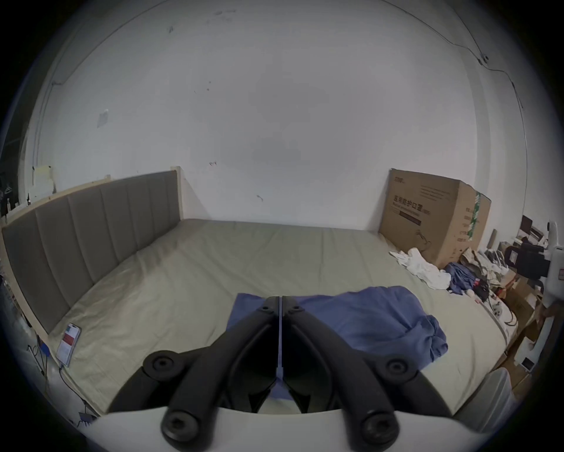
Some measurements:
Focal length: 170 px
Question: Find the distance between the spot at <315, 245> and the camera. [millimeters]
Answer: 862 millimeters.

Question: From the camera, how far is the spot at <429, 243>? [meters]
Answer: 0.657 meters.

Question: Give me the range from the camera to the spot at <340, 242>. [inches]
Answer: 36.0 inches.

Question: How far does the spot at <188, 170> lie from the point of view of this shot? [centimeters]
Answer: 101.2 centimeters.

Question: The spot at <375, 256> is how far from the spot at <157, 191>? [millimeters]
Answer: 1248 millimeters.

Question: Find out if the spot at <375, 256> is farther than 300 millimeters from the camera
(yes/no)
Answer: Yes.

